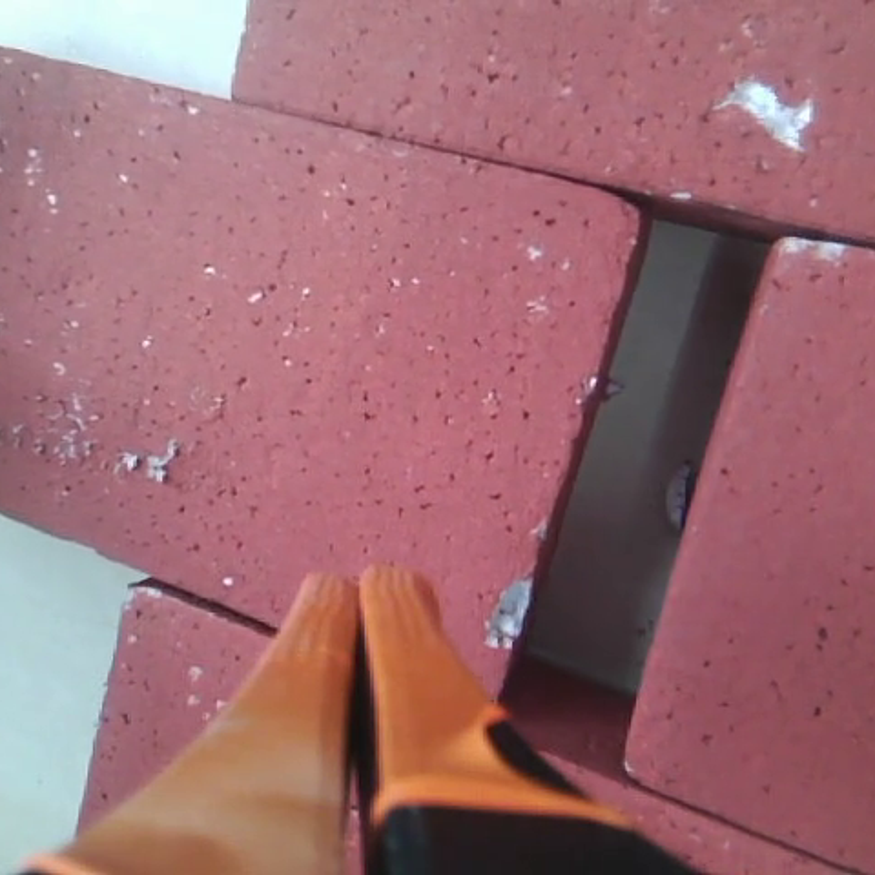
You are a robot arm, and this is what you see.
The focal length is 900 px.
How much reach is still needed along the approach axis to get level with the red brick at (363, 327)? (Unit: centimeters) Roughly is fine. The along-axis distance from the fingertips to the red brick at (363, 327) works out to 10 centimeters.
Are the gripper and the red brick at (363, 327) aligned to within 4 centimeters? yep
